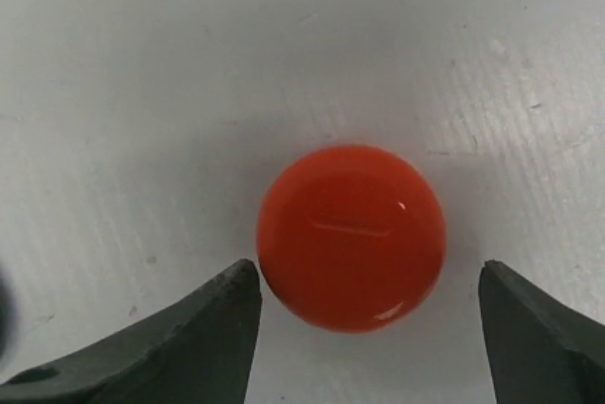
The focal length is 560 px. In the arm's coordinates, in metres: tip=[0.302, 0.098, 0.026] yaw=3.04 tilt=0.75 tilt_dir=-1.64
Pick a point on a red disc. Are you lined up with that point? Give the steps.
Red disc: pixel (350, 227)
Where the gripper would land if lowered vertically: (370, 275)
Offset right in the image ≈ -0.005 m
Offset up in the image ≈ 0.015 m
Image right, in the arm's axes = (cos(yaw), sin(yaw)) = (cos(3.04), sin(3.04)) = (-0.995, 0.101)
Image up, in the arm's axes = (-sin(yaw), cos(yaw)) = (-0.101, -0.995)
Move = offset right × image right + offset up × image up = -0.005 × (-0.995, 0.101) + 0.015 × (-0.101, -0.995) = (0.003, -0.015) m
New position = tip + move = (0.302, 0.098) + (0.003, -0.015) = (0.305, 0.083) m
Distance to move = √(0.003² + (-0.015)²) = 0.015 m
Lined up (within 0.02 m)? 0.015 < 0.02, so yes
